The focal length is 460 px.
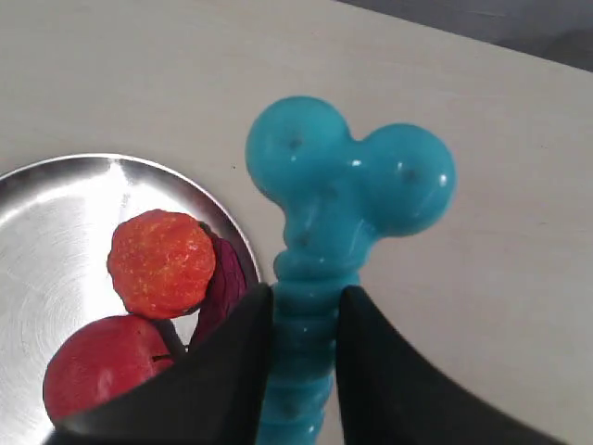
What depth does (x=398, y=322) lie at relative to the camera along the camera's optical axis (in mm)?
405

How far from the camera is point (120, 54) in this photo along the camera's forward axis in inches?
16.05

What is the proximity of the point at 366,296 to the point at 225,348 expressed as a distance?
0.139 ft

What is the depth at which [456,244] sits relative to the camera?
1.410ft

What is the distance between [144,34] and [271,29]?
0.117 metres

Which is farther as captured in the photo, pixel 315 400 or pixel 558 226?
pixel 558 226

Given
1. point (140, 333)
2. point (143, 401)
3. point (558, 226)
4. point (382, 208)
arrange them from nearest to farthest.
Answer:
point (143, 401), point (382, 208), point (140, 333), point (558, 226)

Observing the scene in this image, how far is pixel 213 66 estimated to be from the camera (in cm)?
42.1

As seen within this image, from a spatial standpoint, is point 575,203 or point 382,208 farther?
point 575,203

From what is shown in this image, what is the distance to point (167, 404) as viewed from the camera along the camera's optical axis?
61mm

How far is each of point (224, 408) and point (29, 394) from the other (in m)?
0.345

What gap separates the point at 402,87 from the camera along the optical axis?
45.3cm

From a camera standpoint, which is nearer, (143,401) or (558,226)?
(143,401)

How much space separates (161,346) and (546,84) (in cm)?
45.2

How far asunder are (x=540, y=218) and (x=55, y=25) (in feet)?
1.585

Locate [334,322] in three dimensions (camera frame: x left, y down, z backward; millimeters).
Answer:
(-10, 30, -117)

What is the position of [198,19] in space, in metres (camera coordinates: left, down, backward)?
(0.090, -0.171, -0.428)

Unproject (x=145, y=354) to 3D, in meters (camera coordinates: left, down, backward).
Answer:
(0.097, 0.098, -0.298)

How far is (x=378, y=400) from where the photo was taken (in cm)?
7.9

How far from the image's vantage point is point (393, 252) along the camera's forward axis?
417mm

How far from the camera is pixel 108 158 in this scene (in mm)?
377

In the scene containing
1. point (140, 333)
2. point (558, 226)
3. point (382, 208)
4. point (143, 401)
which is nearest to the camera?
point (143, 401)
